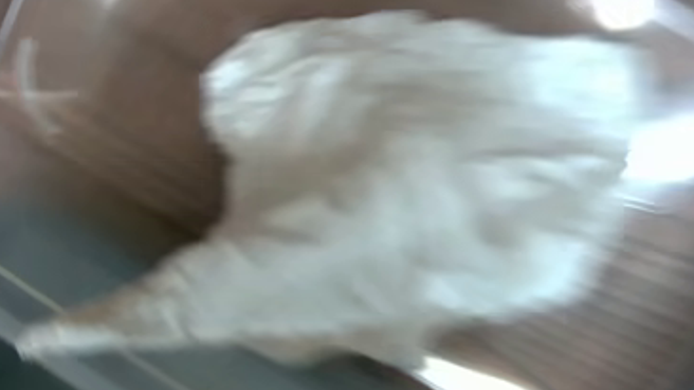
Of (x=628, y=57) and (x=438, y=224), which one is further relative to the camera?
(x=628, y=57)

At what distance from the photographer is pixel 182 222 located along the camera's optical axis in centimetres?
24.0

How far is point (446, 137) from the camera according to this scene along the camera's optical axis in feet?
0.610

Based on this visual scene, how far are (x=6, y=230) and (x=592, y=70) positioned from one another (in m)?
0.198

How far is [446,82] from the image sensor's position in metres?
0.198

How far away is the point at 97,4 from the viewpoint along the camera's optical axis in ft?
0.777

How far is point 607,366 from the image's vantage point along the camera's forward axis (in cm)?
22.7

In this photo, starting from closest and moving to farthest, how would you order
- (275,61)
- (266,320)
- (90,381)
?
(90,381)
(266,320)
(275,61)

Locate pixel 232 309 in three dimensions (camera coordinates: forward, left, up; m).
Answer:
(0.166, 0.031, -0.031)

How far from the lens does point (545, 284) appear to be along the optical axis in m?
0.190

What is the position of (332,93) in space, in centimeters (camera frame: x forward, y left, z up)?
(19.1, 0.5, 3.1)

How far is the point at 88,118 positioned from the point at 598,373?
0.717 ft

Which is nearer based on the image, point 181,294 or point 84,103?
point 181,294

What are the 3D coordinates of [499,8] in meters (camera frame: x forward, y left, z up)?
(0.221, -0.053, 0.065)

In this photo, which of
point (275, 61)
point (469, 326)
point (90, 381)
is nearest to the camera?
point (90, 381)

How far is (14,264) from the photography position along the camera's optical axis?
0.173 meters

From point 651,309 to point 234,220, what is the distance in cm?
15.3

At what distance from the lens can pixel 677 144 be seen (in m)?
0.218

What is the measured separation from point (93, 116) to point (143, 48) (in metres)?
0.034

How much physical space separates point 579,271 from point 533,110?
54mm

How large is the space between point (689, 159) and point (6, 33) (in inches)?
10.24

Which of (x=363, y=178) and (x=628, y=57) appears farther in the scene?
(x=628, y=57)

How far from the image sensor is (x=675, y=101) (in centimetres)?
21.7
